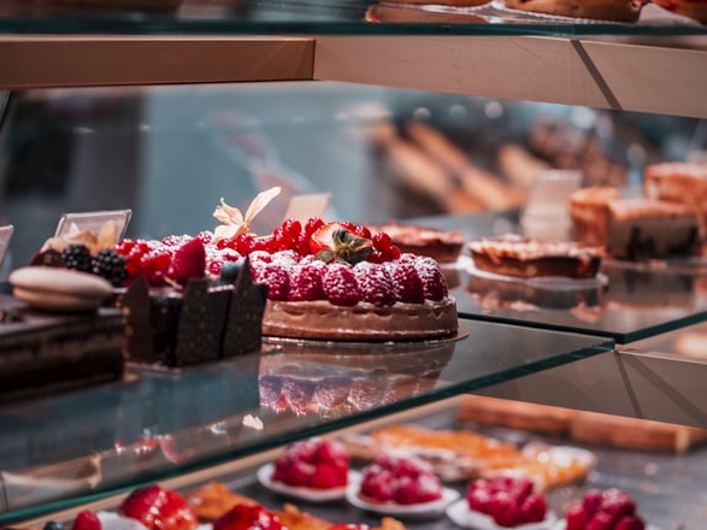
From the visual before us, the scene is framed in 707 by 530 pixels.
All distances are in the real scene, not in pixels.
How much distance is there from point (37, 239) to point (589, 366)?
2.52 m

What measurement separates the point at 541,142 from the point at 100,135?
9.72ft

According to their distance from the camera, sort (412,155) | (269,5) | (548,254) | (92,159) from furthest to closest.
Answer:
(412,155) → (92,159) → (548,254) → (269,5)

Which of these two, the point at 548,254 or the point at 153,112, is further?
the point at 153,112

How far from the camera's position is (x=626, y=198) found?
5.57 meters

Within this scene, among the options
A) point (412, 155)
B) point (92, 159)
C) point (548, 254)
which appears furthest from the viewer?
point (412, 155)

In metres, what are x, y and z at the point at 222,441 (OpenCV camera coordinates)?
(-0.13, 0.17, 1.82)

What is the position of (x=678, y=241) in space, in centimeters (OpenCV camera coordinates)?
(84, -6, 479)

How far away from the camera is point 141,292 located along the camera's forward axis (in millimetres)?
2025

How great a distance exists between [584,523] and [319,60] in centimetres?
186

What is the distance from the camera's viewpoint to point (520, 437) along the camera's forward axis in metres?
5.88

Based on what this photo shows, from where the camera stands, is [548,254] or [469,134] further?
[469,134]

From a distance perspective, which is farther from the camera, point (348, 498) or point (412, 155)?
point (412, 155)

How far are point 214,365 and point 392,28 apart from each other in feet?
1.50

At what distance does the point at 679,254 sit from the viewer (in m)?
4.74

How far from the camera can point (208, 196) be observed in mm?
6482

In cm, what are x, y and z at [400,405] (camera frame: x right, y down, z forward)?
(5, 16, 213)

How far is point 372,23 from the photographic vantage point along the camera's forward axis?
1981mm

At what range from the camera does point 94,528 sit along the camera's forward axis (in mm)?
2944

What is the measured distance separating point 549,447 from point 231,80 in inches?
119

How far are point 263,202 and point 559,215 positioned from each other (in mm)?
2602

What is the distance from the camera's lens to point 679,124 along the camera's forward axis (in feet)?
29.4

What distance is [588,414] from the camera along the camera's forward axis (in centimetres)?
595
